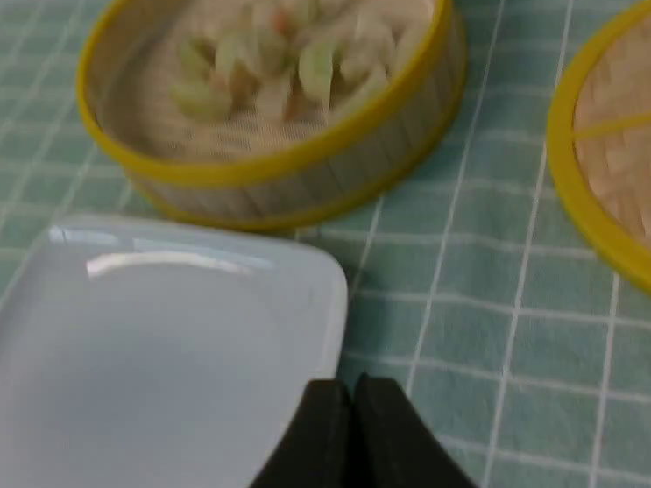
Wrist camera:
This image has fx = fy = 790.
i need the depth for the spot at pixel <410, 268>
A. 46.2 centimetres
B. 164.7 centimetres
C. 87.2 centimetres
A.
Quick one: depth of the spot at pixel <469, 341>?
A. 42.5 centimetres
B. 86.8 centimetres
A.
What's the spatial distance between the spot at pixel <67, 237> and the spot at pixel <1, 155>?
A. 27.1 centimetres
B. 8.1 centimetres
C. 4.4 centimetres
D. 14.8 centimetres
D.
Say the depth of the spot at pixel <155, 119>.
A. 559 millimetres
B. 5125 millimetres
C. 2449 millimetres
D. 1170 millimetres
A.
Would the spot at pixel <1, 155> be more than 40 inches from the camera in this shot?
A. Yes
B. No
B.
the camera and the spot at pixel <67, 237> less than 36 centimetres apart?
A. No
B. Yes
A.
